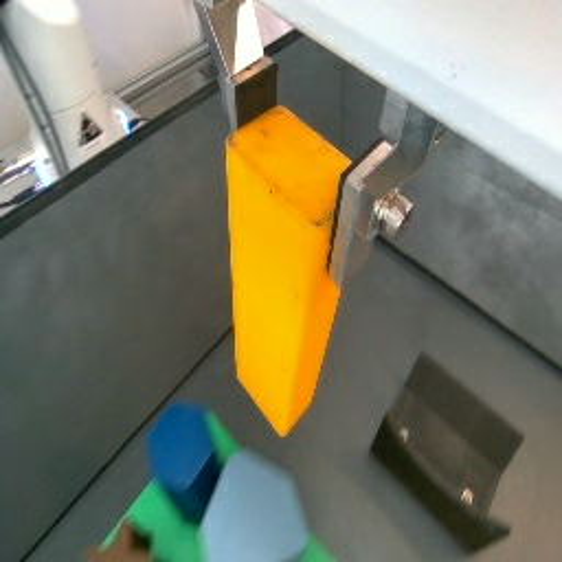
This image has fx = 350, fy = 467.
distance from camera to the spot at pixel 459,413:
39.1cm
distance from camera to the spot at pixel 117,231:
39.1cm
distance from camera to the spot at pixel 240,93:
13.3cm
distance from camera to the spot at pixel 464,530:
32.7cm
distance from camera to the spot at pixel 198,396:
42.8cm
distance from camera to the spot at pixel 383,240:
55.0cm
